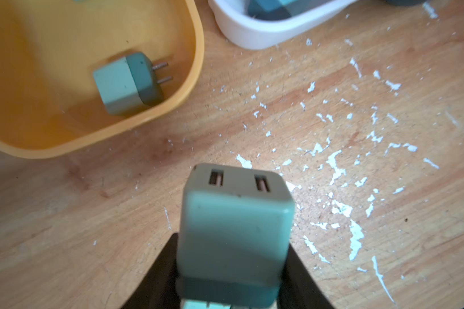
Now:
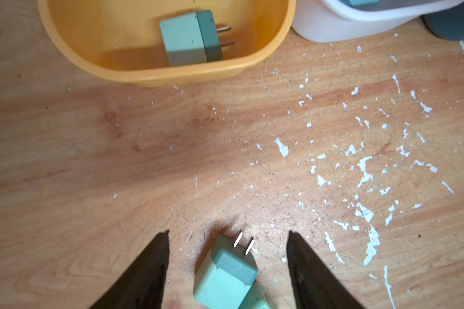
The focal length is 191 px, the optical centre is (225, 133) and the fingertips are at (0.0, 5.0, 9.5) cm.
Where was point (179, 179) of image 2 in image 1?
[150, 215]
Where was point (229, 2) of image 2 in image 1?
[162, 37]
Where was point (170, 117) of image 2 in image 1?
[129, 159]
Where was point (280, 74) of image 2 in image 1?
[229, 90]
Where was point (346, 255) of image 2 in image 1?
[329, 254]
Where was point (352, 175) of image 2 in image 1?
[323, 174]
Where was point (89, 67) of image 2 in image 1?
[31, 153]
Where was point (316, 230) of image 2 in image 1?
[294, 235]
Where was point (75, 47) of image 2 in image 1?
[12, 140]
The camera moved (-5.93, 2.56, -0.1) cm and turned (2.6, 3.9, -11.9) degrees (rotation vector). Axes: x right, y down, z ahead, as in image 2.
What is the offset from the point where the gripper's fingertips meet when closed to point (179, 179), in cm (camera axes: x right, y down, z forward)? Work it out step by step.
Match in image 1: (150, 215)
Lens distortion: small
Without the rotation = (150, 215) rotated by (-2.6, -3.9, 11.9) degrees = (116, 209)
Parallax in x = 116 - 179 = -63 px
Pixels from centre = 116 - 225 = -109 px
Depth = (focal length * move right - pixels from centre * move ahead) / parallax = (191 * (-5.93) - (-109) * (-0.1)) / (-63) = (-1132.63 - 10.9) / (-63) = -1143.53 / (-63) = 18.2 cm
Right of the camera ~ -4.4 cm
Down from the camera ~ 4.1 cm
From the fingertips = (right, down, depth) - fingertips = (-4.4, 4.1, 18.2) - (0.0, 5.0, 9.5) = (-4.4, -0.9, 8.7) cm
Would closing now pinch that exact spot? no
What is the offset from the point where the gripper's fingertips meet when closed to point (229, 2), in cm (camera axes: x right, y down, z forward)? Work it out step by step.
Match in image 1: (162, 37)
Lens distortion: small
Without the rotation = (162, 37) rotated by (-2.6, -3.9, 11.9) degrees = (169, 34)
Parallax in x = 169 - 229 = -60 px
Pixels from centre = 169 - 225 = -56 px
Depth = (focal length * move right - pixels from centre * move ahead) / parallax = (191 * (-5.93) - (-56) * (-0.1)) / (-60) = (-1132.63 - 5.6) / (-60) = -1138.23 / (-60) = 19.0 cm
Right of the camera ~ 0.3 cm
Down from the camera ~ -12.2 cm
From the fingertips = (right, down, depth) - fingertips = (0.3, -12.2, 19.0) - (0.0, 5.0, 9.5) = (0.3, -17.2, 9.5) cm
Would closing now pinch that exact spot? no
